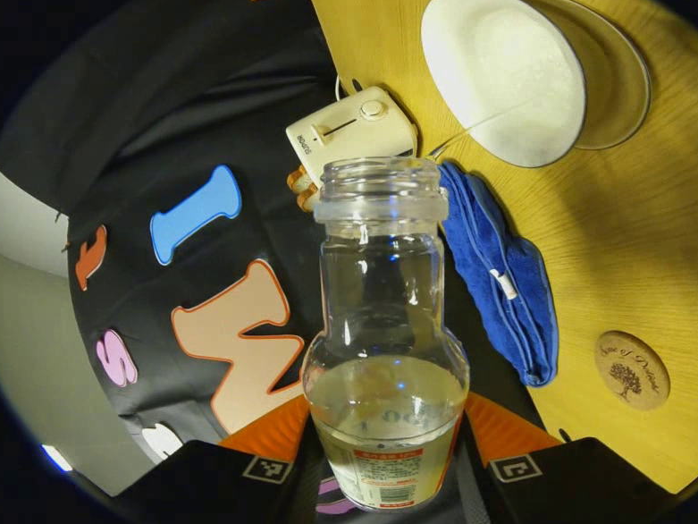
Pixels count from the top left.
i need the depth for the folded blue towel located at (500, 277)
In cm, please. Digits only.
23.2
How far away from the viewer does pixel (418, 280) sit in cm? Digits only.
8.4
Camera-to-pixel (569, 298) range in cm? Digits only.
17.9
